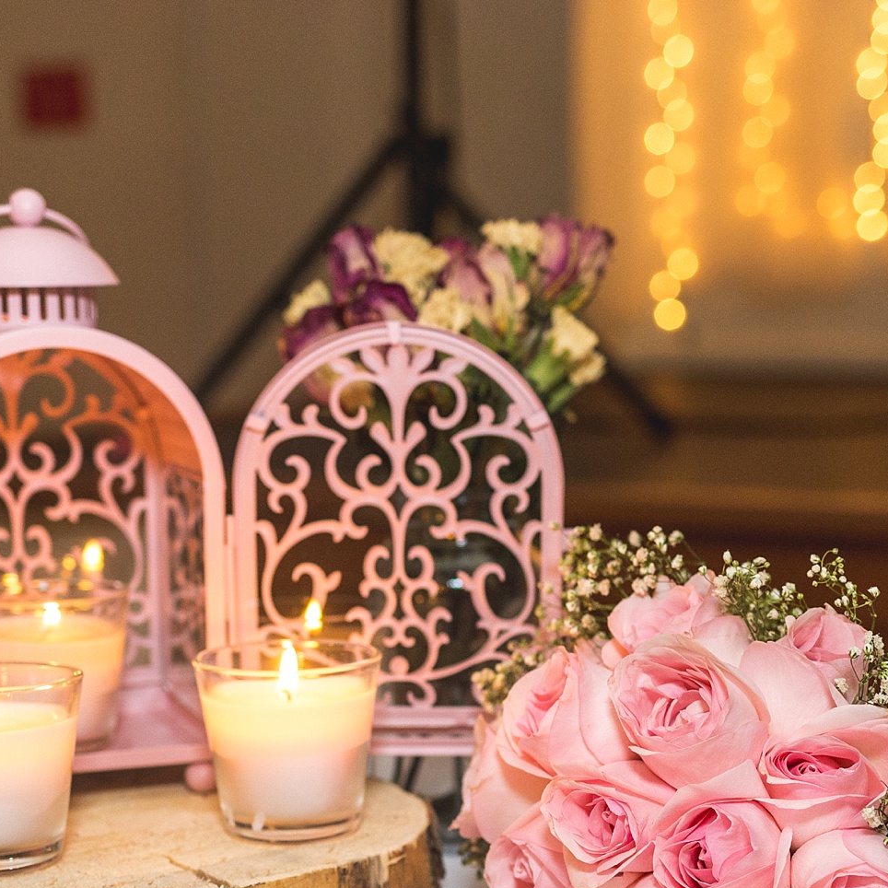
**Between the pink bridal bouquet and the purple flower arrangement, which is at greater depth?**
purple flower arrangement

**Figure out whether the lantern dome lid or the pink metal lantern at x=46, y=478 is nearer the camera.**
lantern dome lid

**Determine the distance from the spot at x=535, y=325 to the pink metal lantern at x=46, y=478. Use cm. Leave out the unit.**
22.5

**So how far is the purple flower arrangement at x=470, y=295 from the pink bridal bouquet at x=723, y=815? Use cm. Leave out the unit.**
28.1

**Is the spot at x=334, y=583 in front of the spot at x=538, y=706, as seen from the camera? Answer yes or no.**
no

